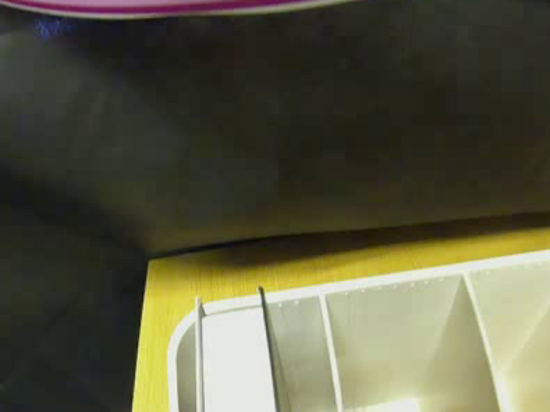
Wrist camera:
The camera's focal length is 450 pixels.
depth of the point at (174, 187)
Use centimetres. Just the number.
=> 30
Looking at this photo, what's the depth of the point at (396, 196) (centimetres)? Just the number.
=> 34
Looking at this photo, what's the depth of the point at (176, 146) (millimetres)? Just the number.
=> 272
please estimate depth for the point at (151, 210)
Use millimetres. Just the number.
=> 315
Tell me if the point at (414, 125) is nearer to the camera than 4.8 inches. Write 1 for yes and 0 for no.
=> 0
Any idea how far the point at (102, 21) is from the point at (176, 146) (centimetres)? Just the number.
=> 10
